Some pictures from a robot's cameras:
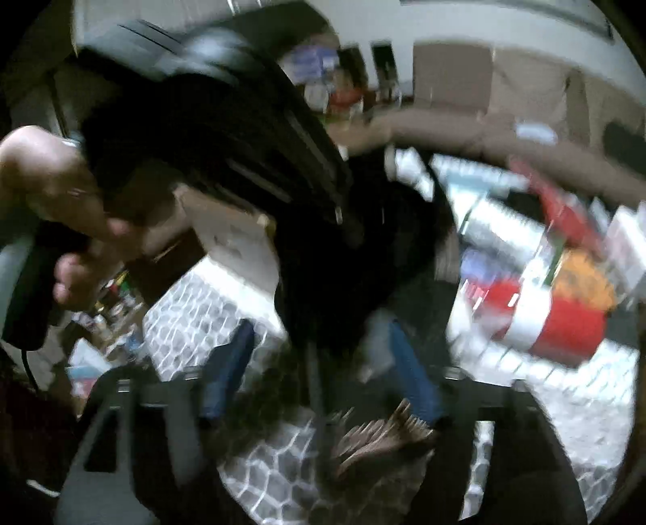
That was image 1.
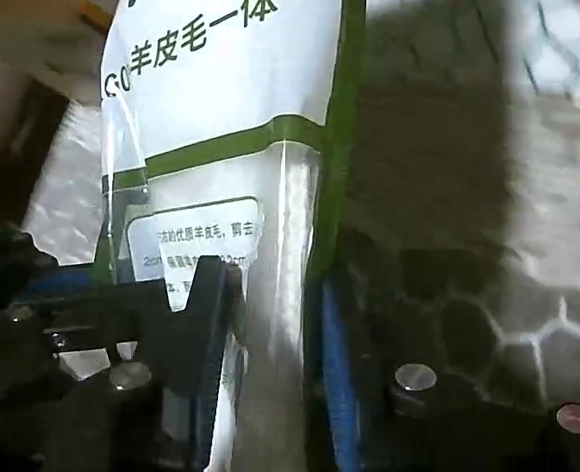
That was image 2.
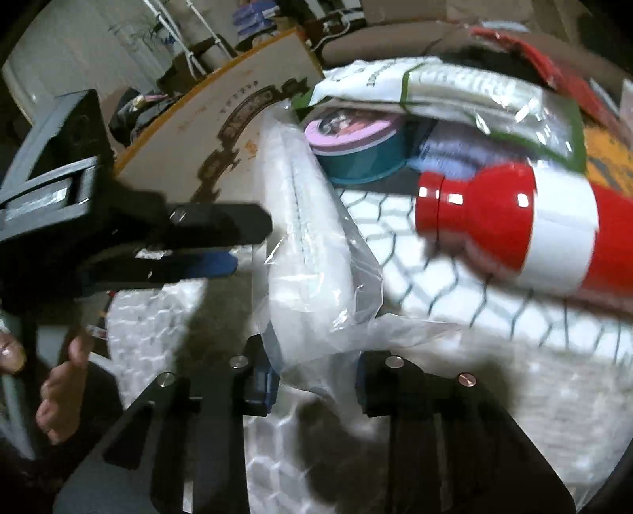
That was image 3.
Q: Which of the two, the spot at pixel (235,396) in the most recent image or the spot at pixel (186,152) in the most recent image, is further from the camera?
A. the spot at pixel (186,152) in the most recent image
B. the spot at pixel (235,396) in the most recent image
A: A
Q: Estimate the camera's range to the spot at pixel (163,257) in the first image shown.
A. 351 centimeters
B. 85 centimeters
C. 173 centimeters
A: B
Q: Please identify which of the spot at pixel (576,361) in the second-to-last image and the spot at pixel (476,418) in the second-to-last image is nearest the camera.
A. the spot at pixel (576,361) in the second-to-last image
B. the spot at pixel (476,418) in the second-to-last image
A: B
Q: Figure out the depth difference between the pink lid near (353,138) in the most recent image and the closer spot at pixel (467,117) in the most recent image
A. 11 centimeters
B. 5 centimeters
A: B
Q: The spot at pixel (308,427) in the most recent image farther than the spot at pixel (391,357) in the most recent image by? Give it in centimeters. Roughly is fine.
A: 5 centimeters
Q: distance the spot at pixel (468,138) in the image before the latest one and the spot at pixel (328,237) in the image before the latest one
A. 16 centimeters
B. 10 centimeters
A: A
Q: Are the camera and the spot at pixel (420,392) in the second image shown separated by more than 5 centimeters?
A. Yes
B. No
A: A
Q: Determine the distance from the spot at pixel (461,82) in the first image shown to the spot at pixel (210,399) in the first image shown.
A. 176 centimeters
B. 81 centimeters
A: A
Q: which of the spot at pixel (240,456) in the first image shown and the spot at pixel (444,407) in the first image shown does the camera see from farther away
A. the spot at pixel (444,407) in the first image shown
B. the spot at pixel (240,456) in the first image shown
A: B
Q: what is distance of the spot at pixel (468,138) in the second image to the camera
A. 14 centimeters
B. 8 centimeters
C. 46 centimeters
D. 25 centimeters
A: D
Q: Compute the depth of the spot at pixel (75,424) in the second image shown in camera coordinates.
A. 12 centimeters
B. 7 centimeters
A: B
